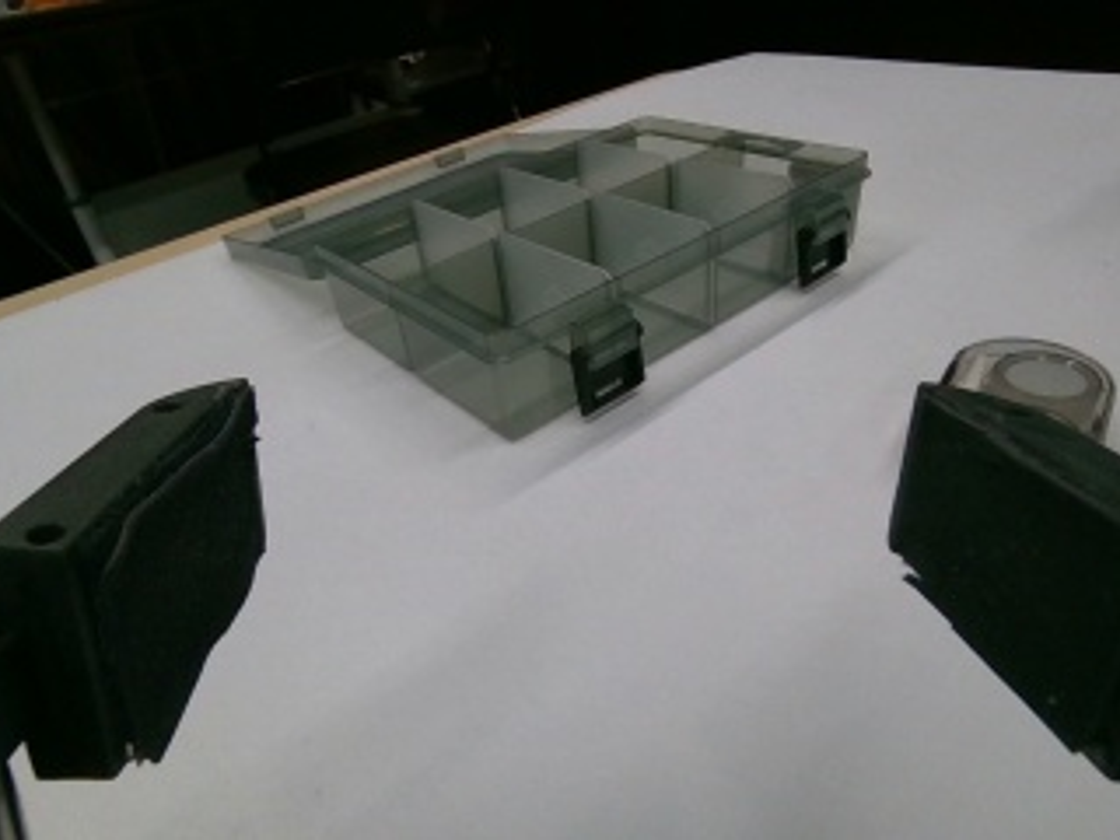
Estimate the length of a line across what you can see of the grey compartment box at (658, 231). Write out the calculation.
Actual size ≈ 21.5 cm
Endpoints: (370, 338), (865, 155)
Apparent size = sqrt((865 - 370)^2 + (338 - 155)^2) = 528 px
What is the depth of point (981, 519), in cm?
8.0
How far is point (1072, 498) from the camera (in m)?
0.07
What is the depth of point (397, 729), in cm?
16.9
